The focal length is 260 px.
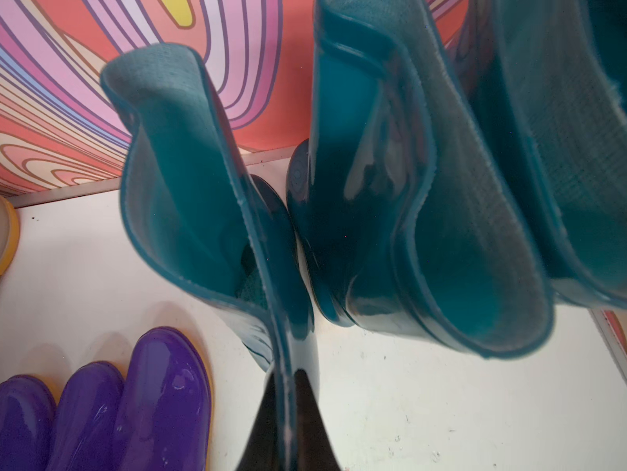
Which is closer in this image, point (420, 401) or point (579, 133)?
point (579, 133)

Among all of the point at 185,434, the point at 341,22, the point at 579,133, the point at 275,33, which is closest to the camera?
the point at 579,133

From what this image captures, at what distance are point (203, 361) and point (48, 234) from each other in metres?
0.313

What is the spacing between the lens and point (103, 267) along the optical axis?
354 millimetres

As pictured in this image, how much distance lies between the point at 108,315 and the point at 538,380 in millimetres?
530

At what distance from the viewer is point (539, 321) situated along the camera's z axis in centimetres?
8.1

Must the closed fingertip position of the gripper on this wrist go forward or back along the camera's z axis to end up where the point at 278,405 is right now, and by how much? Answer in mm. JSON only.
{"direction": "back", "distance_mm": 27}

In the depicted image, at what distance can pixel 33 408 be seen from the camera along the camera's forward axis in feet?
0.867

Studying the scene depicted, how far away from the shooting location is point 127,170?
3.33 inches

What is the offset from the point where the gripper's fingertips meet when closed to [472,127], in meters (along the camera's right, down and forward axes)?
(0.064, -0.087, 0.005)

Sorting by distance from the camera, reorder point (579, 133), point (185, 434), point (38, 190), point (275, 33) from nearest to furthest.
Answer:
point (579, 133), point (185, 434), point (275, 33), point (38, 190)

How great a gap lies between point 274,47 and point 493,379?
43.6cm

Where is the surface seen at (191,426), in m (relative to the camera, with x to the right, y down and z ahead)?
(-0.126, 0.182, 0.260)

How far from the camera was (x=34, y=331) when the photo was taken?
0.324 m

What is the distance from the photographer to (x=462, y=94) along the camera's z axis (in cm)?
10.3

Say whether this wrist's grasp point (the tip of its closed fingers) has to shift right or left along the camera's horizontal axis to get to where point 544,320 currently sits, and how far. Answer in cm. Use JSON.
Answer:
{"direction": "right", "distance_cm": 7.2}

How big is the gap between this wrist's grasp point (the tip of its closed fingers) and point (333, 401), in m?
0.247

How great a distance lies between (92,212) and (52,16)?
0.791 feet

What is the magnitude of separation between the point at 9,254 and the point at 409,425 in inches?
23.04

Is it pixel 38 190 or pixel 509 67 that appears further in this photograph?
pixel 38 190

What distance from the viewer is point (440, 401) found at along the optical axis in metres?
0.309

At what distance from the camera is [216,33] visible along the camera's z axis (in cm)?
28.0

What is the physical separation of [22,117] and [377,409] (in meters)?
0.552

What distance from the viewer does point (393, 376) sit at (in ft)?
1.035

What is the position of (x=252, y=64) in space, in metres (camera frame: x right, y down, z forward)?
(-0.077, -0.195, 0.318)

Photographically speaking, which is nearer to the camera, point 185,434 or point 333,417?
point 185,434

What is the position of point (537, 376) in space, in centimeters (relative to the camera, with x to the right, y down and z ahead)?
(25.0, 14.8, 32.0)
